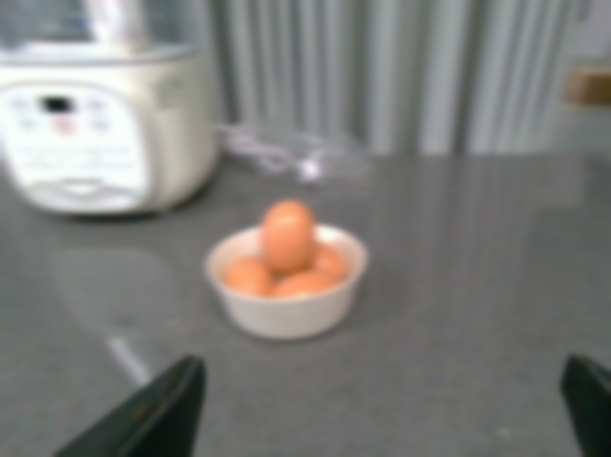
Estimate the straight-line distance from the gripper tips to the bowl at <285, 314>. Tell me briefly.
Looks like 20.1 cm.
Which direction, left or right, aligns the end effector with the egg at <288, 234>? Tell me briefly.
That's left.
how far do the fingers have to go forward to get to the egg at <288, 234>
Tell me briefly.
Something like 21.2 cm.
